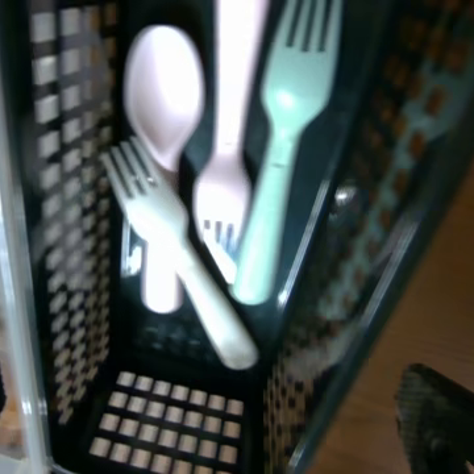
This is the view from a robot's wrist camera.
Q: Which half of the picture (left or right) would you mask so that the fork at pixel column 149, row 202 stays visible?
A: right
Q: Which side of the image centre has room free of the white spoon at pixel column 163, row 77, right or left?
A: right
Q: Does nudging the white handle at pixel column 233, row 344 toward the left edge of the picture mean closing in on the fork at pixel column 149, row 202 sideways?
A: yes
